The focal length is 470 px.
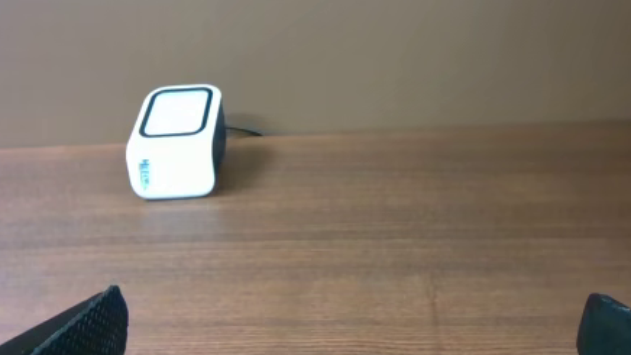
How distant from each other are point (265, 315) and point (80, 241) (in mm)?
215

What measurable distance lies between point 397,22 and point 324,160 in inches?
7.49

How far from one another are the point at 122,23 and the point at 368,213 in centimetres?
38.5

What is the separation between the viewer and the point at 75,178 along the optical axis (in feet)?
1.878

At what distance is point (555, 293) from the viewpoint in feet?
1.131

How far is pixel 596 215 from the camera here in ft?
1.381

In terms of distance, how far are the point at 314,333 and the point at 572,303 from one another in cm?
18.7

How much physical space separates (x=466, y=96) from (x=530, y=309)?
1.101ft

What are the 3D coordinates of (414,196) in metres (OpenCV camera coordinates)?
(0.102, 0.019, 0.478)

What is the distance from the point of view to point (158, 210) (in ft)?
1.624

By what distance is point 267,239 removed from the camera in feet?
1.430

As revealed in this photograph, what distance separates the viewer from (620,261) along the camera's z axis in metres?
0.367

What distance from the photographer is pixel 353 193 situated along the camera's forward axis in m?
0.494

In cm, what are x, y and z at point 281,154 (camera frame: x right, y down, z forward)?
(-4.1, -3.0, 58.7)

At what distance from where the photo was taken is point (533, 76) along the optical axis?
57.9 cm

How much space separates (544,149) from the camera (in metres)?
0.540

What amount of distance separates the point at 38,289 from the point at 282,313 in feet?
0.680

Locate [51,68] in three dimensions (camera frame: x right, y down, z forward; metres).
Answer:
(-0.336, -0.140, 0.617)

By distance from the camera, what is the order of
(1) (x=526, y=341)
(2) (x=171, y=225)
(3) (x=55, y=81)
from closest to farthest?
(1) (x=526, y=341), (2) (x=171, y=225), (3) (x=55, y=81)

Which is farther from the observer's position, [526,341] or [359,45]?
[359,45]

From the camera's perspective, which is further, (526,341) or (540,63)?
(540,63)

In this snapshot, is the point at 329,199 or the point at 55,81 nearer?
the point at 329,199

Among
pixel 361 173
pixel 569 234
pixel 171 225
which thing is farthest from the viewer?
pixel 361 173
